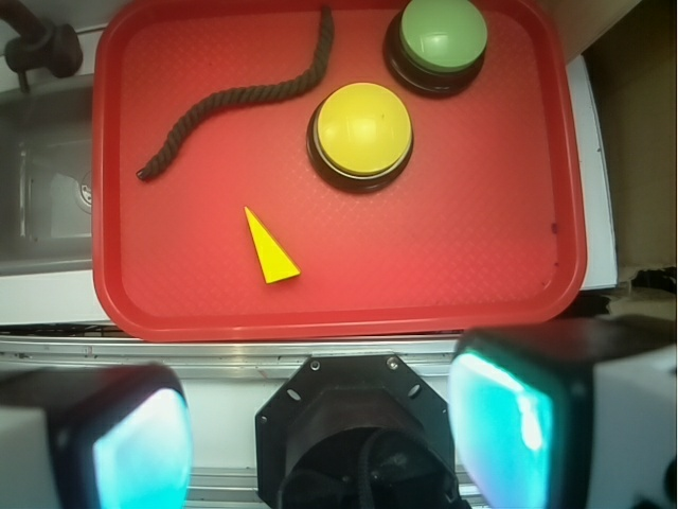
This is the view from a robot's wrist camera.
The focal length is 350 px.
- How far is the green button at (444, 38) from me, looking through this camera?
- 28.2 cm.
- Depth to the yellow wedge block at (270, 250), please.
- 29.6 cm.
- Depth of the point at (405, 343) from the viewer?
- 30.0 cm.
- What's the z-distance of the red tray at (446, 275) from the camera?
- 30.8 cm.
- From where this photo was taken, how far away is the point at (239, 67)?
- 31.3 cm.
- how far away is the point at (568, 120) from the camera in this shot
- 30.5 cm.
